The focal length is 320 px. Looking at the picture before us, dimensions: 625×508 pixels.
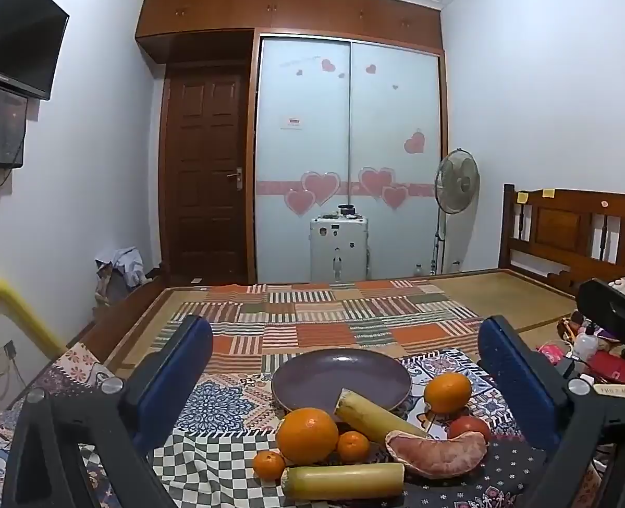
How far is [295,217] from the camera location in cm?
233.3

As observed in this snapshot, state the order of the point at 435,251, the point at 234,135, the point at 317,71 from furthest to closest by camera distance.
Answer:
1. the point at 234,135
2. the point at 435,251
3. the point at 317,71

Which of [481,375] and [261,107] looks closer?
[481,375]

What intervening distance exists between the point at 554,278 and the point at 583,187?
1.596ft

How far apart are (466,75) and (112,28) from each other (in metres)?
2.60

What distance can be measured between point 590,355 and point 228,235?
275.9 centimetres

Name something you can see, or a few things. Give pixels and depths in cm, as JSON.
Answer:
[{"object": "pale yellow-green cane segment", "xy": [376, 420], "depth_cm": 30.5}]

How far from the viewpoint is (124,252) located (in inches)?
73.26

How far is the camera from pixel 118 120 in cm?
190.1

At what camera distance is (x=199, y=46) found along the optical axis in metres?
2.18

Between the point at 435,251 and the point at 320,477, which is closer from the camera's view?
the point at 320,477

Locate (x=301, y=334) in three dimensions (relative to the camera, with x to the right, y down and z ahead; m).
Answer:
(-0.041, 0.265, 1.044)

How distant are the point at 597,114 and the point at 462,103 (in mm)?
1265

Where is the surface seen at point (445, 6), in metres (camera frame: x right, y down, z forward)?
(1.099, -2.118, 1.964)

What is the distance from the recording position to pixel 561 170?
1.21 meters

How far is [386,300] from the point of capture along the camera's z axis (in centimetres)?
133.0

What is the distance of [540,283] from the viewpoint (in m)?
1.37

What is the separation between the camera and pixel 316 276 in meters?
2.07
